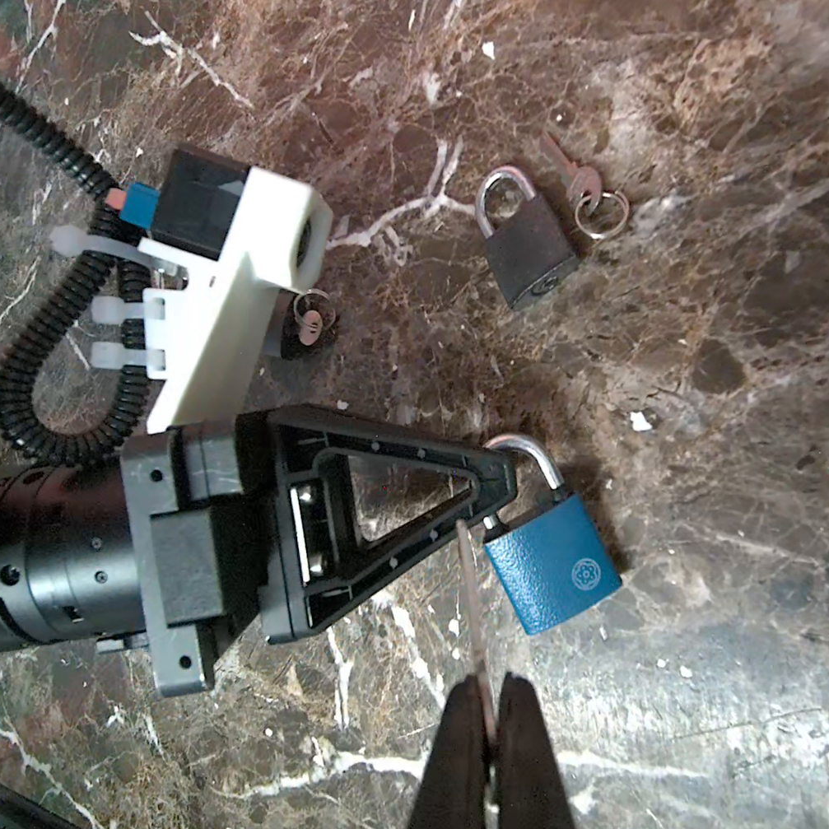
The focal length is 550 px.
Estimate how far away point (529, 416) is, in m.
0.218
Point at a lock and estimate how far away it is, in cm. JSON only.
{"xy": [531, 257], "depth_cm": 20.5}
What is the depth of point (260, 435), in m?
0.164
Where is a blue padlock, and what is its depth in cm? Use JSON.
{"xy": [553, 565], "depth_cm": 19.2}
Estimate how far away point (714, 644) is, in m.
0.180
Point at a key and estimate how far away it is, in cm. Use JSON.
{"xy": [581, 178], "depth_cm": 20.2}
